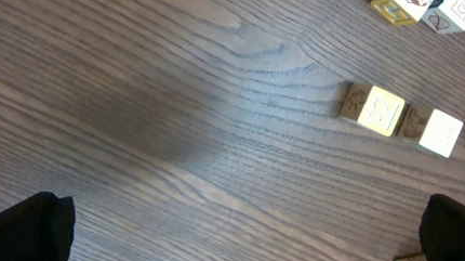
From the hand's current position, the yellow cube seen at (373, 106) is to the right.
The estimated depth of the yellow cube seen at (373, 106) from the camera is 26 centimeters.
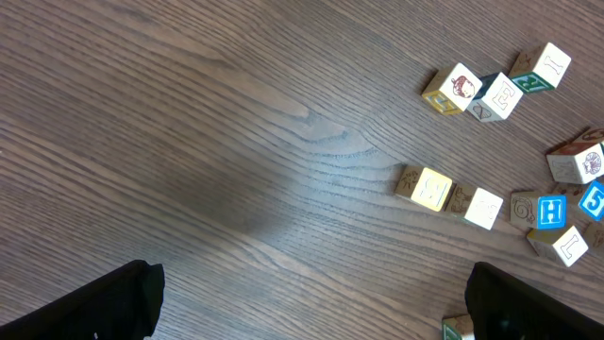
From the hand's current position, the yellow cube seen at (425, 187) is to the right.
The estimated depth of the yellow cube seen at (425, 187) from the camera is 26 centimeters.
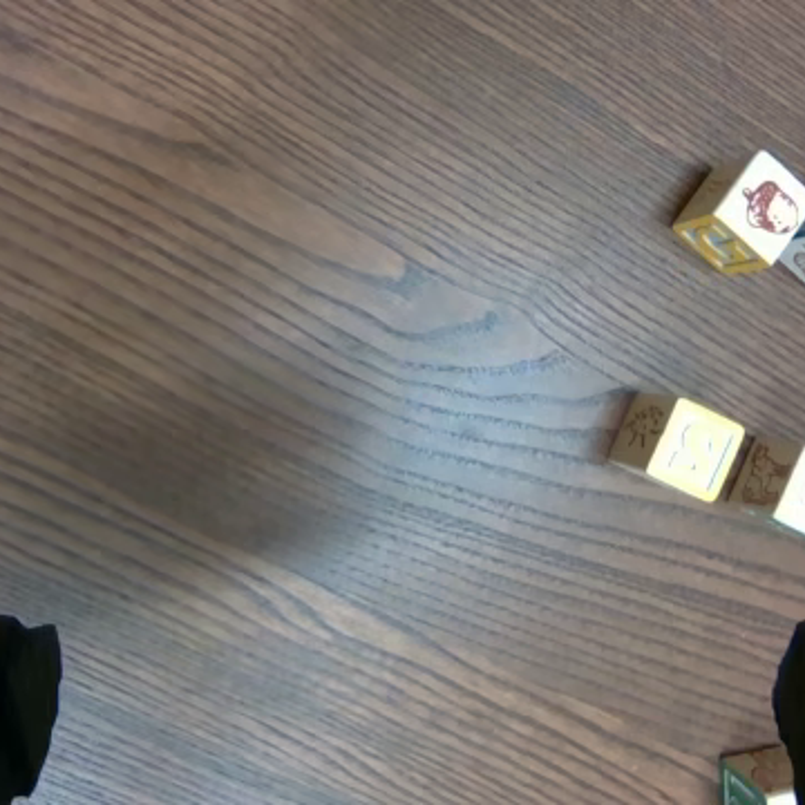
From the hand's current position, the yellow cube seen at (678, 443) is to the right.
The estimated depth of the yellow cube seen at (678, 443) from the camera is 26 centimeters.
